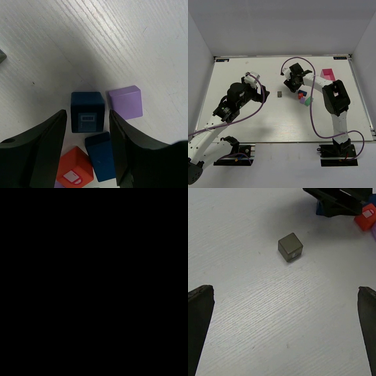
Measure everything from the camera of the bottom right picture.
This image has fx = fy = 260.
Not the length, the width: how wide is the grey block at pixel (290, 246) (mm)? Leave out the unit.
37
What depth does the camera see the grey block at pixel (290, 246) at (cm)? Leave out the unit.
39.5
